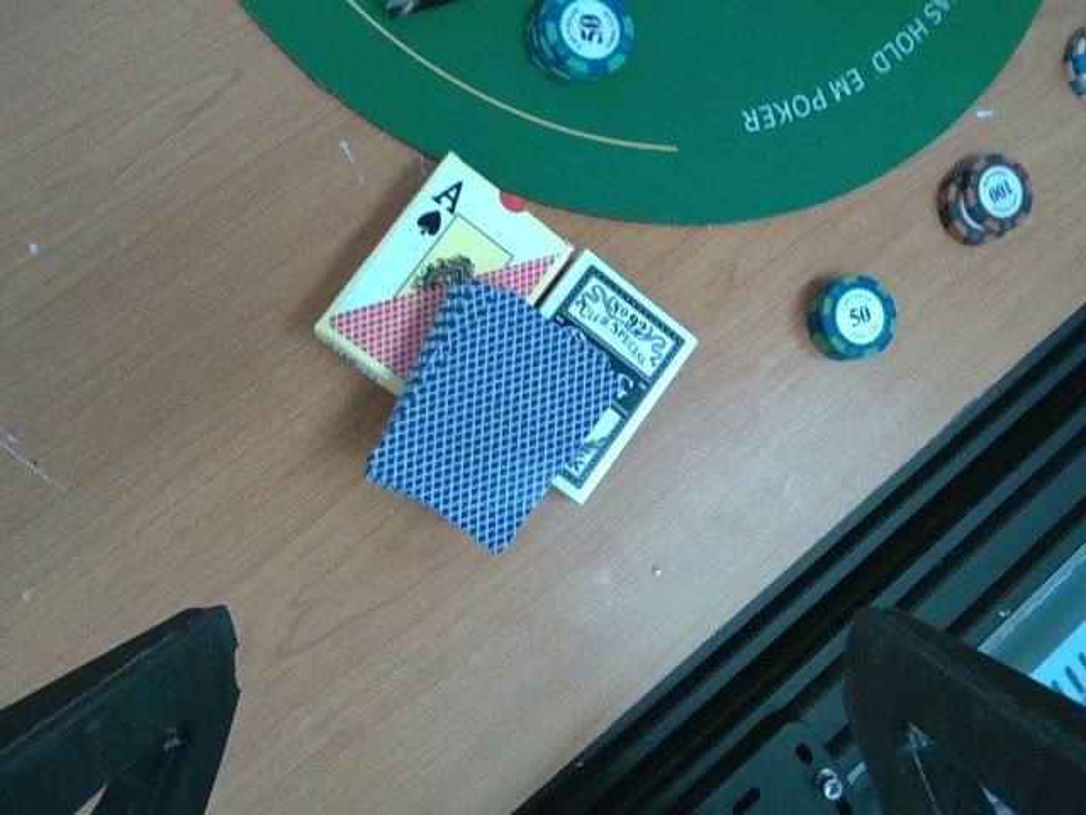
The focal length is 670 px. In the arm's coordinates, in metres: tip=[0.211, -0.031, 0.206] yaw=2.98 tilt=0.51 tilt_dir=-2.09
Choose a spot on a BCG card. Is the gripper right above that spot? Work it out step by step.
BCG card: at (462, 230)
Spot straight below the gripper: (462, 517)
Offset right in the image: about 0.000 m
Offset up in the image: about 0.116 m
Image right, in the arm's axes = (cos(yaw), sin(yaw)) = (cos(2.98), sin(2.98)) = (-0.987, 0.161)
Image up, in the arm's axes = (-sin(yaw), cos(yaw)) = (-0.161, -0.987)
Move = offset right * image right + offset up * image up = 0.000 * (-0.987, 0.161) + 0.116 * (-0.161, -0.987) = (-0.019, -0.114) m
Target = tip + move = (0.211, -0.031) + (-0.019, -0.114) = (0.192, -0.145) m
Length of the move = sqrt((-0.019)^2 + (-0.114)^2) = 0.116 m
Lined up (within 0.02 m)? 0.116 >= 0.02, so no
